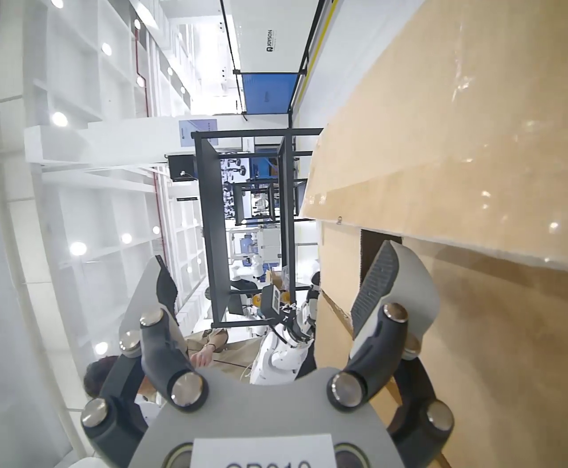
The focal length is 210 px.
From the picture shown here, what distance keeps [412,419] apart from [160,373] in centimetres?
8.0

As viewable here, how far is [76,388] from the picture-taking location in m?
2.904

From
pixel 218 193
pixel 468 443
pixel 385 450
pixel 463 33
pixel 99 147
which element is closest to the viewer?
pixel 385 450

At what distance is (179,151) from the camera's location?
11.623 ft

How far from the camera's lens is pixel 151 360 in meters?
0.066

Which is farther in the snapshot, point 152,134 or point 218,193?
point 152,134

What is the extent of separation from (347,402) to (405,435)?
0.029 metres

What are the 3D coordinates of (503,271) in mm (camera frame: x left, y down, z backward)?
(-104, 16, -92)

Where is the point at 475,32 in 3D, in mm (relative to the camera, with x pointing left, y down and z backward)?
(-76, -79, -69)

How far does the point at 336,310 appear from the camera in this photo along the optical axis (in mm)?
294

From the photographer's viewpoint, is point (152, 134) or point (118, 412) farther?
point (152, 134)

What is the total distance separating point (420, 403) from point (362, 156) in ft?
0.535

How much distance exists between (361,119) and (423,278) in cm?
15.6

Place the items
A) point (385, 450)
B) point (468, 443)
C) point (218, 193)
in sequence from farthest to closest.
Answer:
point (218, 193) → point (468, 443) → point (385, 450)

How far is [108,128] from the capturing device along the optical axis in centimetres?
337.1

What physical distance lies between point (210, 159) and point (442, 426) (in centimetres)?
90.4

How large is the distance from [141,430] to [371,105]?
8.78 inches

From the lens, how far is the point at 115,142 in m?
3.419

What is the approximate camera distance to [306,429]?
5.0 cm

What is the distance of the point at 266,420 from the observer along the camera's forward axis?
52mm

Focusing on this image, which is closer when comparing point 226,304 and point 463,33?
point 463,33

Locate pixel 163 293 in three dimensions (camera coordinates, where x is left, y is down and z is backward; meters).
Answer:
(0.051, 0.025, -0.094)

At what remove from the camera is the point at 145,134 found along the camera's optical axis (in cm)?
345.4
